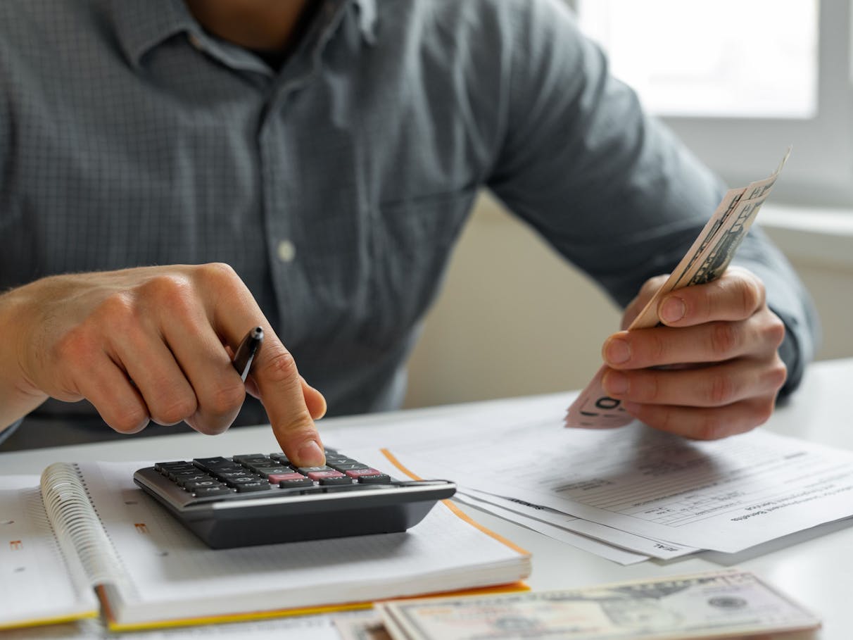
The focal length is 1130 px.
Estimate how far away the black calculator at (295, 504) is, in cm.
54.4
